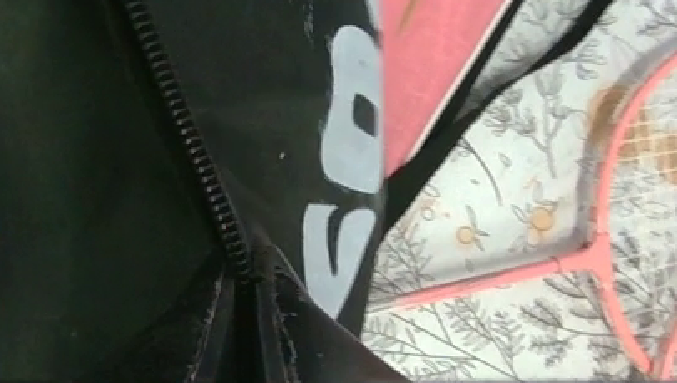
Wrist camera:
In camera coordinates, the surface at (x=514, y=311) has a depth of 36.3 centimeters.
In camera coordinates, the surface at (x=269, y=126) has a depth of 16.9 centimeters.
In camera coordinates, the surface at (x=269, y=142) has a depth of 16.9 centimeters.
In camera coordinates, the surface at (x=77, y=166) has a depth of 13.6 centimeters.
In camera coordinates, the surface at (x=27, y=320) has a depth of 14.3 centimeters.
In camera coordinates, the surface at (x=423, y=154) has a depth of 33.1 centimeters.
